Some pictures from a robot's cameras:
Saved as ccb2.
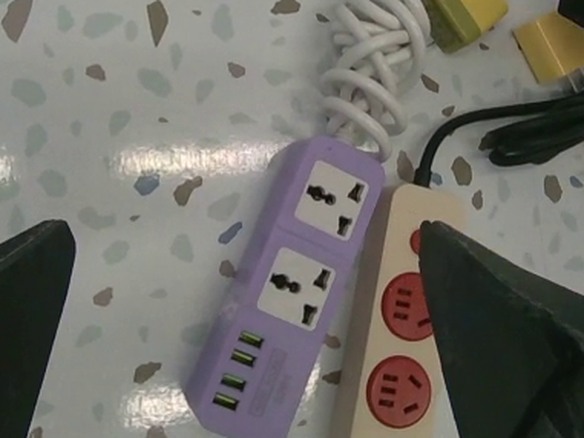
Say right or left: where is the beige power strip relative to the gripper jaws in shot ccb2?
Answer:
right
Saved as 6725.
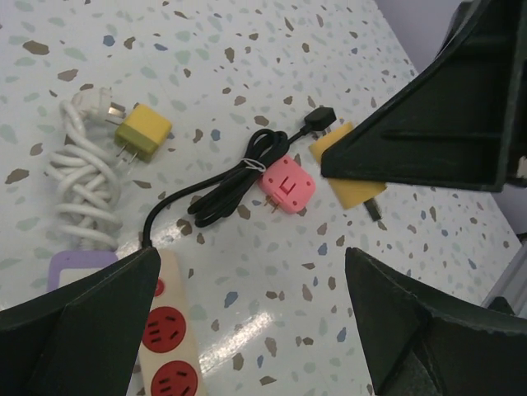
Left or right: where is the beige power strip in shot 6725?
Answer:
left
